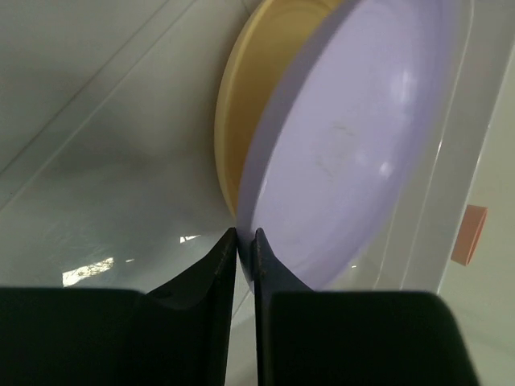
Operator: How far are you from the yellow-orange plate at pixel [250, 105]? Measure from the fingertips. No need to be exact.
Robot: Around 0.07 m, I'd say.
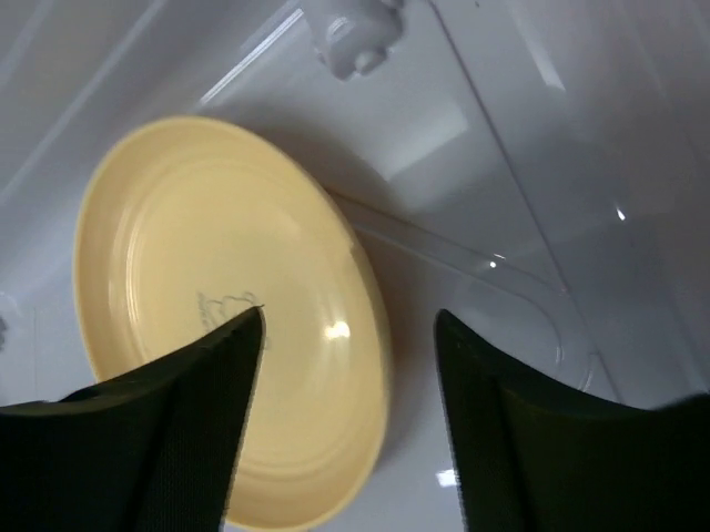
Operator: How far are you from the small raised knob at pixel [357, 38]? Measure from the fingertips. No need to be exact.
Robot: Around 0.10 m, I'd say.
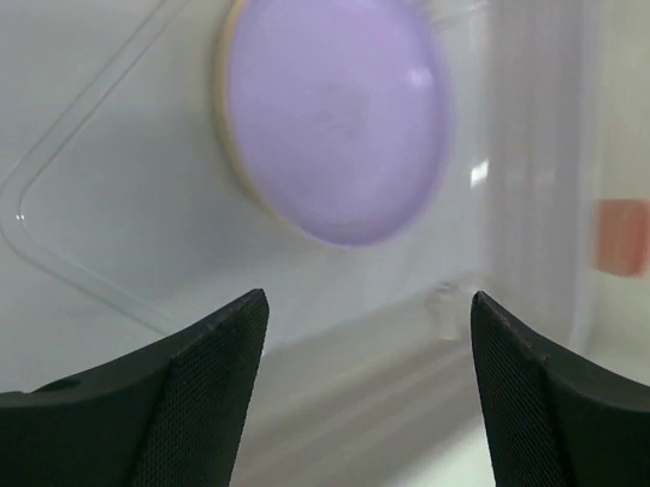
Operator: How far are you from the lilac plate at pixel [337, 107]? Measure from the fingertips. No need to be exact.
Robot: Around 0.24 m, I'd say.
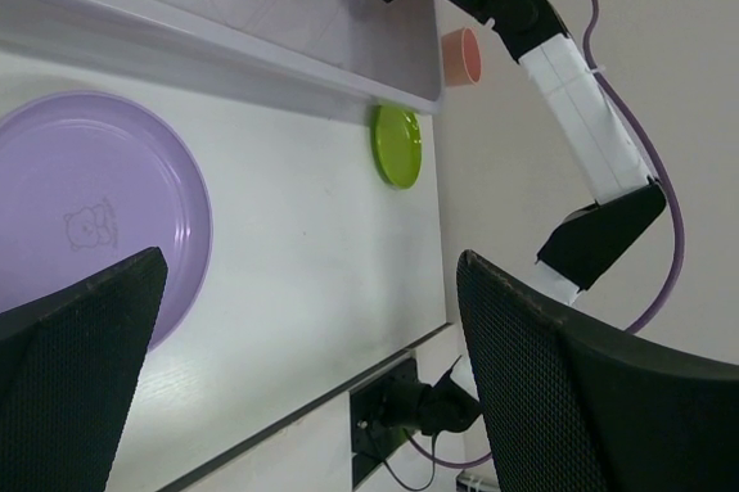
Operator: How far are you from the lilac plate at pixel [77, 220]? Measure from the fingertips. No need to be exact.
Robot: Around 0.28 m, I'd say.
